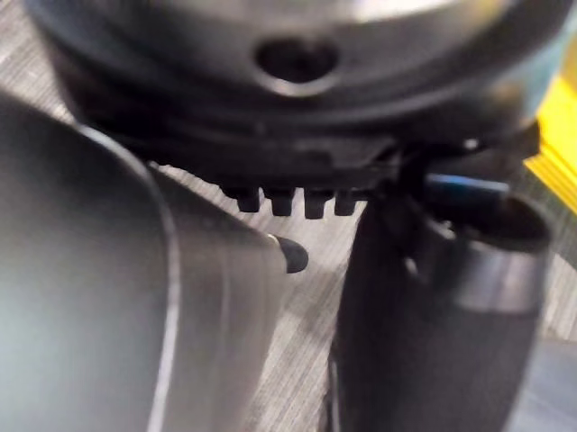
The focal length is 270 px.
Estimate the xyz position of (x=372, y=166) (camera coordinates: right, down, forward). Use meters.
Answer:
(0.015, -0.014, 0.057)

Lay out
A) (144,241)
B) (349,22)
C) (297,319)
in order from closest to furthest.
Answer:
(349,22) < (144,241) < (297,319)

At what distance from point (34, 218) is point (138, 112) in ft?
0.088

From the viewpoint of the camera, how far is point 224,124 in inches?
1.92

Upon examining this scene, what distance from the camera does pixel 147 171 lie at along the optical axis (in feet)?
0.236

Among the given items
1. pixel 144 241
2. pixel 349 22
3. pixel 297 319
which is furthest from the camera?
pixel 297 319

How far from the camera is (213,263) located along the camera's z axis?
0.093m

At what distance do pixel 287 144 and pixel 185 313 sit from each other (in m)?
0.054

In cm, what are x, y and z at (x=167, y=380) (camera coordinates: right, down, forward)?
(-3.2, 3.6, 6.4)

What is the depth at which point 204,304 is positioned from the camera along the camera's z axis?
84 mm

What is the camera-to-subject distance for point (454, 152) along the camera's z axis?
0.174 feet

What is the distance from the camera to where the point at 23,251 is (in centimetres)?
4.6

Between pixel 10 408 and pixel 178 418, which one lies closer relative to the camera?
pixel 10 408

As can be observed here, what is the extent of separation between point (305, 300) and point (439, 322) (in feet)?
1.732

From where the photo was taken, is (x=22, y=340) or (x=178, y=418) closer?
(x=22, y=340)

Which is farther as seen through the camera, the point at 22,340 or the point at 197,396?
the point at 197,396

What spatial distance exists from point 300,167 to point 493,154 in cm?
3.8

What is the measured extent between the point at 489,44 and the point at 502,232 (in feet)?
0.105

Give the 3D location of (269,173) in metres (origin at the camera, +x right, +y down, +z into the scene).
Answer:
(-0.007, -0.013, 0.063)

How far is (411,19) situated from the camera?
37mm

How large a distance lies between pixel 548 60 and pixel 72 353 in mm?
95

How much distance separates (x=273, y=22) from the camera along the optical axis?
0.123 feet

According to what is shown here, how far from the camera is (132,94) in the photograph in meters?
0.046
